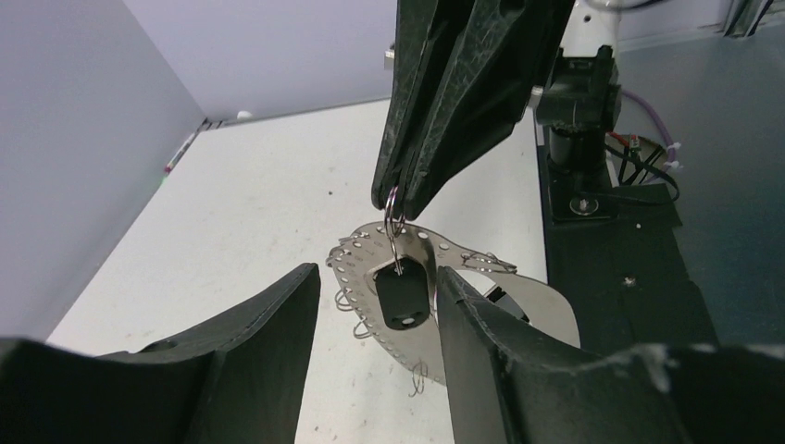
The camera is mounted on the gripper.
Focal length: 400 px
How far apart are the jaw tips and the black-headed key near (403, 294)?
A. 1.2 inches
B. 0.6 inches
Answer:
B.
